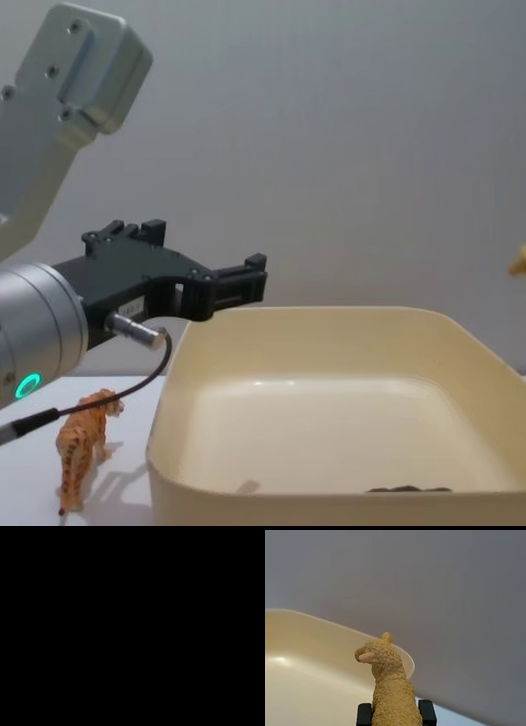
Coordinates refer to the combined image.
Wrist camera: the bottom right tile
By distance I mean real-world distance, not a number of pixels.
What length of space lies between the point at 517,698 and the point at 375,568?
25.9 cm

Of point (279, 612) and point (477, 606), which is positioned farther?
point (279, 612)

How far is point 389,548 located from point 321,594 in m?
0.13

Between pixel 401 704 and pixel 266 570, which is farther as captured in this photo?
pixel 266 570

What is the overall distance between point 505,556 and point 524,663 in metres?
0.13

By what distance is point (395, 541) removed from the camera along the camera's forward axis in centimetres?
37.0

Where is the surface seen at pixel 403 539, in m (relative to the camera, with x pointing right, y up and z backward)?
(0.010, 0.110, -0.365)

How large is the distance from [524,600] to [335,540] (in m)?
0.26

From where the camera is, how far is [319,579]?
429 millimetres

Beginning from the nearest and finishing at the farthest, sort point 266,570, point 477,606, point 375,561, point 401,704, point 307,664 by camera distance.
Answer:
point 401,704, point 477,606, point 375,561, point 307,664, point 266,570

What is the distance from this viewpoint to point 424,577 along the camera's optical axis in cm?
37.0

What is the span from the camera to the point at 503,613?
0.35 metres

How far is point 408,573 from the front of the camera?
0.38 m

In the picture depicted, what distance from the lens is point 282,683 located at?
1.235ft

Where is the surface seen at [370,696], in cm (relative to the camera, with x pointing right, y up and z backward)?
(-3.5, -9.5, -38.7)

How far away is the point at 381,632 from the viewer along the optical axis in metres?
0.42

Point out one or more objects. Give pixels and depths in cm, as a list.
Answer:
- toy (392, 717): 15.0 cm

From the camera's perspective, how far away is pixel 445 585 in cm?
36.4
